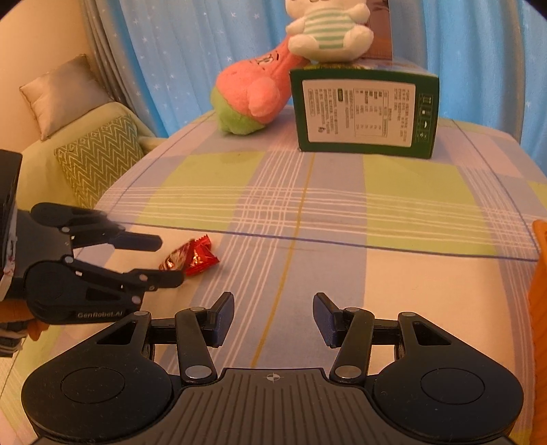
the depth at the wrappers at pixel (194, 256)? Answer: 23.6 cm
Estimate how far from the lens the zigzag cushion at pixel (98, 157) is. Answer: 88.9 cm
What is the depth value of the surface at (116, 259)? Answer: 27.9 cm
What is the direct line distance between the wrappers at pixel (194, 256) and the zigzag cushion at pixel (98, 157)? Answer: 101.1 cm
